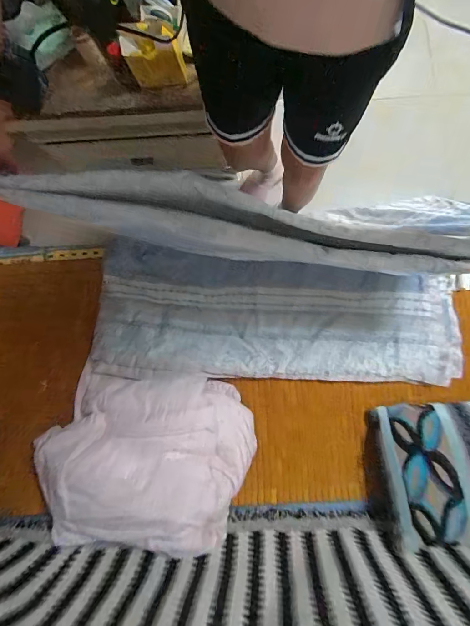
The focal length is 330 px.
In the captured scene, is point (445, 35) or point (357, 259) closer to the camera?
point (357, 259)

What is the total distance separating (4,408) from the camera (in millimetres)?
1026

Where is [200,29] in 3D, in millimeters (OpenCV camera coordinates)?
(-59, -488, 520)

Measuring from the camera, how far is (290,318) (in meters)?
0.907

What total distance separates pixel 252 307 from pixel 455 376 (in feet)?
1.874

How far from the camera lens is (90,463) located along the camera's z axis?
83.6cm

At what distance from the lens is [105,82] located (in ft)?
2.757

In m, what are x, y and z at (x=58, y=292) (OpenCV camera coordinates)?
(-0.555, -0.076, 1.133)

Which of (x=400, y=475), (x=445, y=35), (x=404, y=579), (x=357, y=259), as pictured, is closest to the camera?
(x=357, y=259)

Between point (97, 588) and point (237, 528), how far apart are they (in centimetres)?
29.7

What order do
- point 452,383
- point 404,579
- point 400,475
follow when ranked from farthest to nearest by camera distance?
point 452,383 > point 400,475 > point 404,579

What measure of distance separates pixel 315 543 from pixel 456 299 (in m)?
0.717

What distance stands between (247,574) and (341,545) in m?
0.207

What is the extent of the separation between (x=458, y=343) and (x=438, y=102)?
1060 mm

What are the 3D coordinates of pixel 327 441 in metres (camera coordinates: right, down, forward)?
(0.249, 0.329, 0.906)

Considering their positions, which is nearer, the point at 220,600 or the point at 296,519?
the point at 220,600

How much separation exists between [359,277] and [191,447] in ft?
1.933

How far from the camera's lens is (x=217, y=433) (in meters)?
0.852

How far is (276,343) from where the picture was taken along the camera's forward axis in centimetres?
89.4

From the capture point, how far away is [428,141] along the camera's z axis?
126.8 cm

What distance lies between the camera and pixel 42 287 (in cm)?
112.5

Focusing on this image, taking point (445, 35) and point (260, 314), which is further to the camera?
point (445, 35)

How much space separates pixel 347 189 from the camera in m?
1.528
